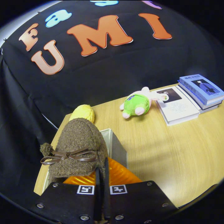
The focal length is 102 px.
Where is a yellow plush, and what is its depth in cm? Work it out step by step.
Position in the image: (84, 112)
Edge pixels: (72, 112), (94, 114)
Span in pixels = √((94 - 72)² + (114 - 112)²) = 22 px
True span ≈ 13.1 cm
Depth = focal length · true span / span in pixels = 102 · 13.1 / 22 = 60.7 cm
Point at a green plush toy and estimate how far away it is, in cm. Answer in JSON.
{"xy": [140, 103], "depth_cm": 40.1}
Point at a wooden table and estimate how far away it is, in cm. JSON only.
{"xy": [180, 155], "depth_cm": 25.0}
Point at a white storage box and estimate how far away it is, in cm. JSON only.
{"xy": [115, 145], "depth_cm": 25.7}
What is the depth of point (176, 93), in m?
0.43
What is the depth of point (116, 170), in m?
0.10
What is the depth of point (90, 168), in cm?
10.2
